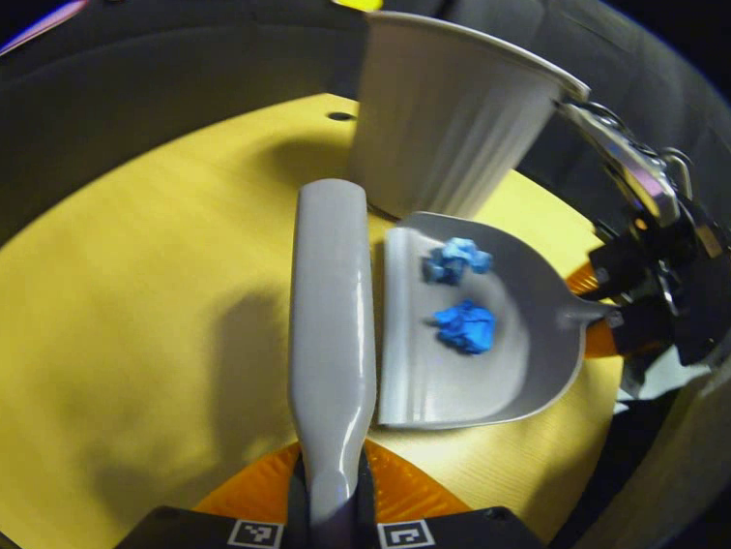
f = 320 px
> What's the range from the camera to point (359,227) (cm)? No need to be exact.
15
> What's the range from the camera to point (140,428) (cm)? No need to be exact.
15
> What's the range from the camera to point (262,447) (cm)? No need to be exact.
17
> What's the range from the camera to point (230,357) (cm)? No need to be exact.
20
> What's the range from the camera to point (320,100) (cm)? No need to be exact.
54
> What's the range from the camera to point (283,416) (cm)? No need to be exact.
19
